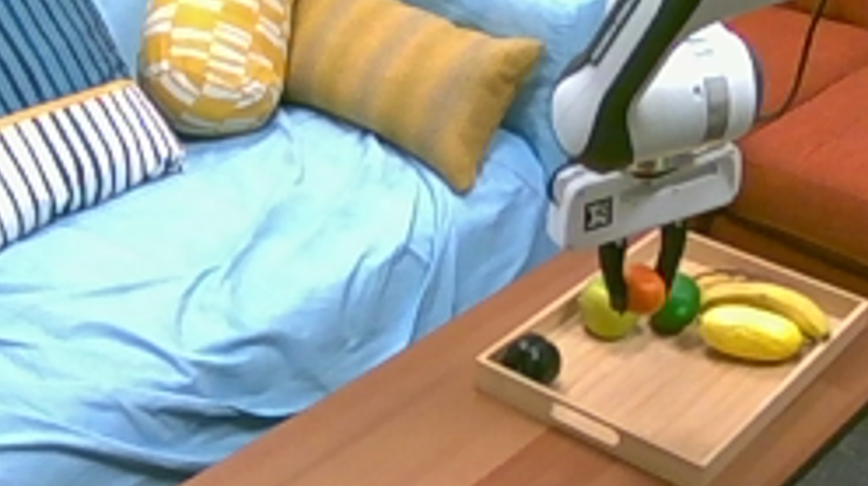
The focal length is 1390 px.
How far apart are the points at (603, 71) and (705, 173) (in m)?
0.28
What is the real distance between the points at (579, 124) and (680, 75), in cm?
9.1
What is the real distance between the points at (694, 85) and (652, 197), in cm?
19.9
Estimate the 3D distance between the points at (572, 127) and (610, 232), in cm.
20.0
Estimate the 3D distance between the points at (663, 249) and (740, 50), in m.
0.28
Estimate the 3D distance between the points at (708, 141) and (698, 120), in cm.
3.1
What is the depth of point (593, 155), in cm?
113.3
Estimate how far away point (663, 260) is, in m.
1.39
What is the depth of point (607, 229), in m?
1.31
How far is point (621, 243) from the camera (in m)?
1.34
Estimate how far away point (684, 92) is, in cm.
112.6
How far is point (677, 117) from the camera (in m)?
1.13
